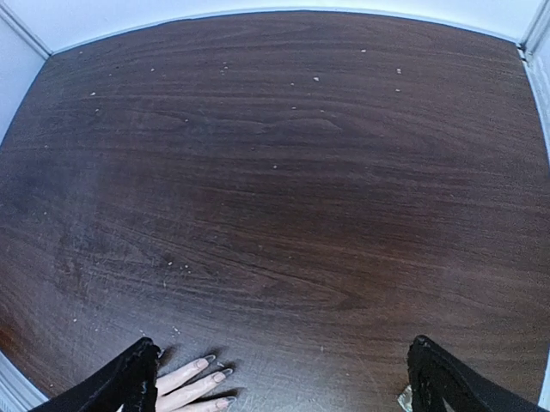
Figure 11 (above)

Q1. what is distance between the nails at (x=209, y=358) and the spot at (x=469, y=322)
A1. roughly 27.1 centimeters

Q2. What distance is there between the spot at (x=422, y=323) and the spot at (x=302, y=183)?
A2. roughly 19.3 centimeters

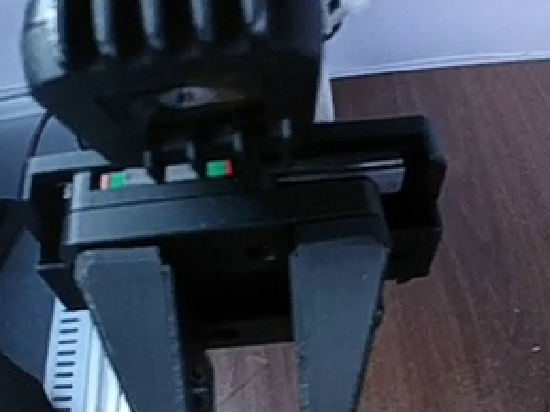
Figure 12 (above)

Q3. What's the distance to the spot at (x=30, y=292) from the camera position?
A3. roughly 57.4 centimeters

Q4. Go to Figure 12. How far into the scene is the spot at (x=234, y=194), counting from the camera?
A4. roughly 13.6 centimeters

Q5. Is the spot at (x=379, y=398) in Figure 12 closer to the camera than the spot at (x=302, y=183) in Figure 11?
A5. nope

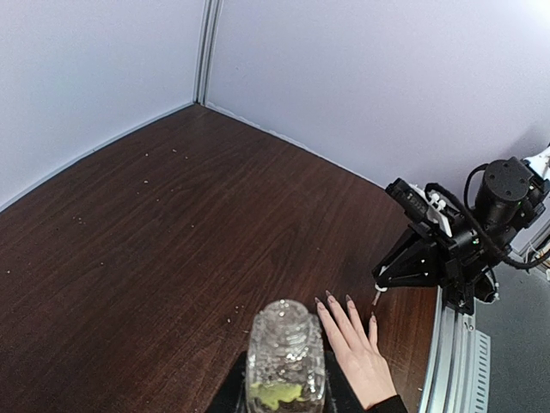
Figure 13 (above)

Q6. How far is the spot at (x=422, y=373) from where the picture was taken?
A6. roughly 32.9 centimeters

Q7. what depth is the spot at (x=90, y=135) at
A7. roughly 49.7 centimeters

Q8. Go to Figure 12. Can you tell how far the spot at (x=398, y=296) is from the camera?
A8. roughly 54.1 centimeters

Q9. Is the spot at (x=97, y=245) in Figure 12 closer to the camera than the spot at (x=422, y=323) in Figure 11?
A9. yep

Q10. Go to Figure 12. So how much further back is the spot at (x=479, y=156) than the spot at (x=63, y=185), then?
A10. roughly 49.1 centimeters

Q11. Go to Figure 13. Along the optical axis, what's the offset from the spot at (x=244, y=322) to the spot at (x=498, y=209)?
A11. roughly -7.8 centimeters

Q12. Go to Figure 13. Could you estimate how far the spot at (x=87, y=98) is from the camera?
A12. roughly 44.7 centimeters

